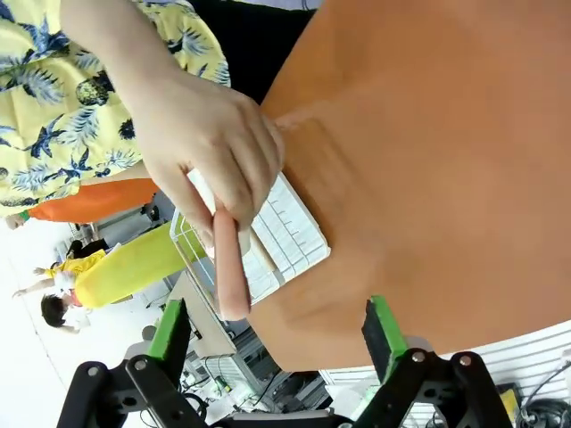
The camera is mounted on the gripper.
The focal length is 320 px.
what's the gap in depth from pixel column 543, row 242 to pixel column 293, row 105 Around 24.7 cm deeper.
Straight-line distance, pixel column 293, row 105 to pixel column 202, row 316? About 182.8 cm, straight-line.
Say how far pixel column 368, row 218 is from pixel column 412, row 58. roughly 27.0 cm
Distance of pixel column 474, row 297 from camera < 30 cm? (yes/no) no
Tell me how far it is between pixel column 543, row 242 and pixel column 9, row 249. About 550.9 cm, straight-line.
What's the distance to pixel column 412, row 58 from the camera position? I'd say 36.4 cm.
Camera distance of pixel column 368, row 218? Estimated at 53.6 cm.
